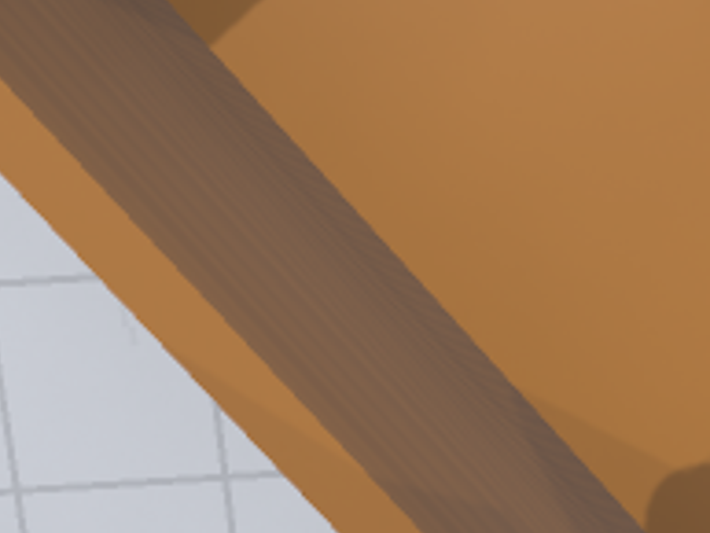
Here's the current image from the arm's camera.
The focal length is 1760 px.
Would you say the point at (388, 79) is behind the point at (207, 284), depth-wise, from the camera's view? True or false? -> True.
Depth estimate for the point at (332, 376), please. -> ~13.2 centimeters.
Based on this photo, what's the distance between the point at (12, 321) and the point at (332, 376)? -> ~6.3 centimeters.
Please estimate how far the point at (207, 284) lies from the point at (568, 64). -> ~5.7 centimeters.
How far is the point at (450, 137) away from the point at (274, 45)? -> ~1.9 centimeters.
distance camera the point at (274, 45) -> ~17.3 centimeters.
